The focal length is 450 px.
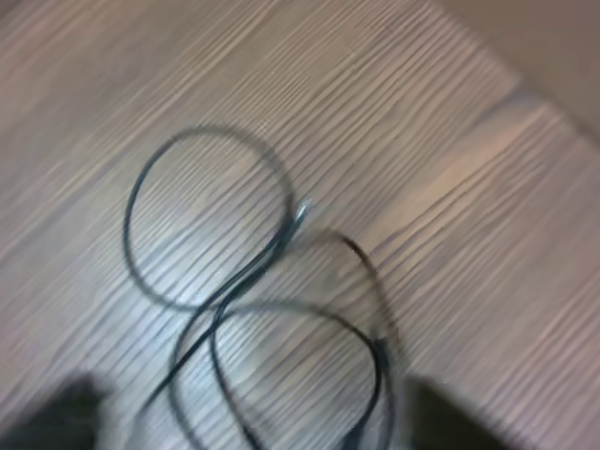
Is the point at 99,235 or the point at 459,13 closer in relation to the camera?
the point at 99,235

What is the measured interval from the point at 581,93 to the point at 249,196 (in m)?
0.301

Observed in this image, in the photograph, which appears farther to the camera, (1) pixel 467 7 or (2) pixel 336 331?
(1) pixel 467 7

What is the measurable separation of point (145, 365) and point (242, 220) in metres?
0.145

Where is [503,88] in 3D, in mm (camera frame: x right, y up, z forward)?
(186, 125, 431)

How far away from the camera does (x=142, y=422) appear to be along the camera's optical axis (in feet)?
1.154

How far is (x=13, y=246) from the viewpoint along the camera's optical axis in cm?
36.1

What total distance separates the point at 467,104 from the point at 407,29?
0.292 feet

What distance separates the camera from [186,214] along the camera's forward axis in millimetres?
381

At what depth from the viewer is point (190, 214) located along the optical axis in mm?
382

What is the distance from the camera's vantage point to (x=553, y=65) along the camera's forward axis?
0.409 m

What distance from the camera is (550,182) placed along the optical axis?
421mm

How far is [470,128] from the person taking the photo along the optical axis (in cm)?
42.1

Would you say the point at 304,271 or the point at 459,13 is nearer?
the point at 304,271

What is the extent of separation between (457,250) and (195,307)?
0.756 feet

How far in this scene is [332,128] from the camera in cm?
40.7

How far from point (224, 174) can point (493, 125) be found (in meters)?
0.247

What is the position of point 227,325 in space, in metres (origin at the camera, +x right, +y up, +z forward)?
(-0.061, -0.084, 0.371)

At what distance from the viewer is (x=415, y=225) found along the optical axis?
1.318 ft

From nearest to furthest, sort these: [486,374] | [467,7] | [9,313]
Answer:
[9,313] → [486,374] → [467,7]

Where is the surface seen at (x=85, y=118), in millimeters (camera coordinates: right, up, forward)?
(-190, 94, 384)

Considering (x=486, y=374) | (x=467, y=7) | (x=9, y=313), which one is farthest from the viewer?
(x=467, y=7)

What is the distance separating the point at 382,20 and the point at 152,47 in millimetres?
215
